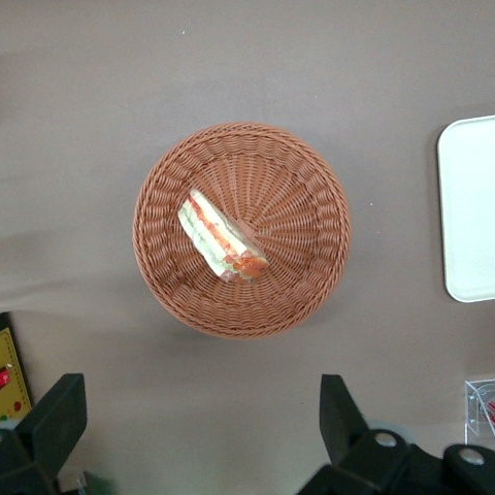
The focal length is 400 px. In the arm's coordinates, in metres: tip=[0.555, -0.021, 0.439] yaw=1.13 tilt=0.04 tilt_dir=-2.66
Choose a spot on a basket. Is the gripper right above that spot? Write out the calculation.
Basket: at (261, 174)
Going straight down, the gripper lands at: (231, 259)
Gap right in the picture ≈ 0.039 m
Gap up in the picture ≈ 0.102 m
Picture right, in the arm's axes = (cos(yaw), sin(yaw)) = (cos(1.13), sin(1.13)) = (0.427, 0.904)
Picture up, in the arm's axes = (-sin(yaw), cos(yaw)) = (-0.904, 0.427)
Move = gap right * picture right + gap up * picture up = 0.039 * (0.427, 0.904) + 0.102 * (-0.904, 0.427) = (-0.076, 0.079) m
New position = tip + move = (0.555, -0.021) + (-0.076, 0.079) = (0.479, 0.058) m
Distance to move = sqrt((-0.076)^2 + 0.079^2) = 0.110 m
Lined up (within 0.02 m)? 0.110 >= 0.02, so no
